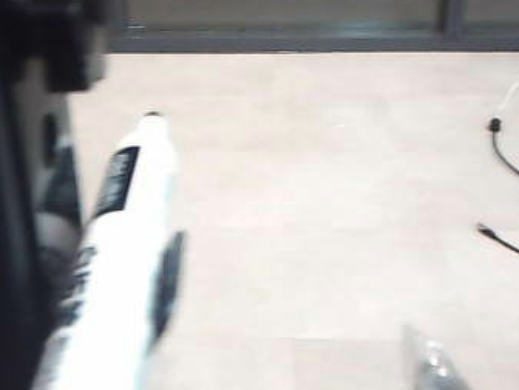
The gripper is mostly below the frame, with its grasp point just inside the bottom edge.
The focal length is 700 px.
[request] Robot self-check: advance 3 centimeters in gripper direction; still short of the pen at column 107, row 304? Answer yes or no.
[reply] No.
